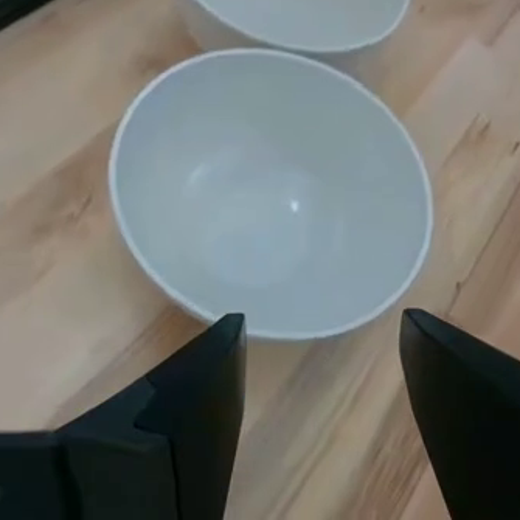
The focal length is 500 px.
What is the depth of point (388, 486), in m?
0.258
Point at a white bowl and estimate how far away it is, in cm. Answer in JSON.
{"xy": [267, 179], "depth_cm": 29.2}
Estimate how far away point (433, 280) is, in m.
0.314
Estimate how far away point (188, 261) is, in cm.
27.0
